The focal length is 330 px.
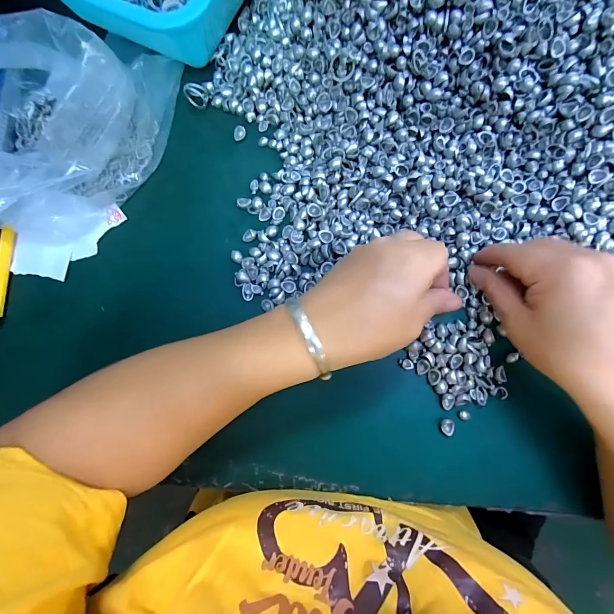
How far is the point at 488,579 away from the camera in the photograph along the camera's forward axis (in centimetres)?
18.3

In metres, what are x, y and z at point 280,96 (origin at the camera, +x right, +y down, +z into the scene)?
(-0.023, -0.186, 0.291)

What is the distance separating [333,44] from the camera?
0.28 meters

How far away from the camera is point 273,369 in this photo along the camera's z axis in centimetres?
19.5

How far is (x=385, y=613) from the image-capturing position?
166 millimetres

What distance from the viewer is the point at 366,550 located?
0.623ft

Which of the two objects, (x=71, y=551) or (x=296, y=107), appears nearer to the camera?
(x=71, y=551)

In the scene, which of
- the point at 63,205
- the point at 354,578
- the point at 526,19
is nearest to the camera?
the point at 354,578

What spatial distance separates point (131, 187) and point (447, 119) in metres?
0.27

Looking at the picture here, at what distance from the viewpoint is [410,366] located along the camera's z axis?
0.866 ft

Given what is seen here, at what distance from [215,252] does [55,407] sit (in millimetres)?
155

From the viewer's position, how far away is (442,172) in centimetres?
26.6

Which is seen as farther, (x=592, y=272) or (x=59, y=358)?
(x=59, y=358)

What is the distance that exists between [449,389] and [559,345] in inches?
3.46

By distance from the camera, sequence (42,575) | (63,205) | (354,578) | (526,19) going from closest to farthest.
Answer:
(42,575), (354,578), (526,19), (63,205)

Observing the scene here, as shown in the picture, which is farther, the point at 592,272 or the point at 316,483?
the point at 316,483

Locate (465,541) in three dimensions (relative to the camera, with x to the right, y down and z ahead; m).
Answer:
(0.101, 0.148, 0.212)

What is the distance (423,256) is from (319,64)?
204mm

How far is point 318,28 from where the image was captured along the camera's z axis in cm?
27.6

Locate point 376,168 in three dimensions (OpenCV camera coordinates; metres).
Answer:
(0.058, -0.115, 0.273)

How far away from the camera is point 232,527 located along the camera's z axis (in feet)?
0.59

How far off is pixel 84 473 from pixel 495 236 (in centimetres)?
31.7

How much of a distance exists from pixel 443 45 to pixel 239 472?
1.232ft
